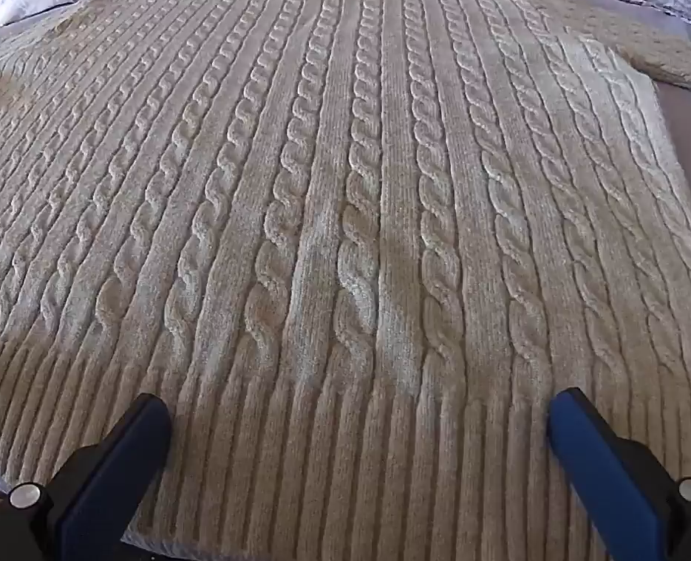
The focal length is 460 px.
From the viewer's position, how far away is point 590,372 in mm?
117

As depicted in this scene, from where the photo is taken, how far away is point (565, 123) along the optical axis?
18.8 cm

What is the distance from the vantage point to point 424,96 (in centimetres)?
20.2

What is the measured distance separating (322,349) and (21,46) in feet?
1.42

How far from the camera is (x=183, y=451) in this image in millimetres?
109

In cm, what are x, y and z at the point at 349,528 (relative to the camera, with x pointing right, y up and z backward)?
(0.1, -5.9, -9.7)

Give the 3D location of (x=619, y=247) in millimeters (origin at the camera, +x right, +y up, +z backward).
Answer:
(99, 11, -143)

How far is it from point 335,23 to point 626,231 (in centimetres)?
22.2

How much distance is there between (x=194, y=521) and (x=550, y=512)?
89mm

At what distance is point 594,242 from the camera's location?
14.6 cm

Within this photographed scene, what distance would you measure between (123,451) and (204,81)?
0.20 metres

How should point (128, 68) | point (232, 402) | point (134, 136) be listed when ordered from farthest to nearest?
1. point (128, 68)
2. point (134, 136)
3. point (232, 402)

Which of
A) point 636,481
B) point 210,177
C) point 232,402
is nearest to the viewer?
point 636,481

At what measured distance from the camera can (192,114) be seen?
200 millimetres

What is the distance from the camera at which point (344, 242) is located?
14.9 cm

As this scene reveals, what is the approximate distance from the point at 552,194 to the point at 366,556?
0.14 m

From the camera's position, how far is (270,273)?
5.56 inches

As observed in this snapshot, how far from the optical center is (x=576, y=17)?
0.28 m

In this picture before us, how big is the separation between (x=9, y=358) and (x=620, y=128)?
274mm

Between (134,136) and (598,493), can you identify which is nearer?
(598,493)

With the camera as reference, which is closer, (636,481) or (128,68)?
(636,481)

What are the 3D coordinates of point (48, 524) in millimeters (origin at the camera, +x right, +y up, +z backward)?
(-54, -44, -61)

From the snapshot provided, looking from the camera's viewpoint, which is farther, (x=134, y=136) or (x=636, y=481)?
(x=134, y=136)
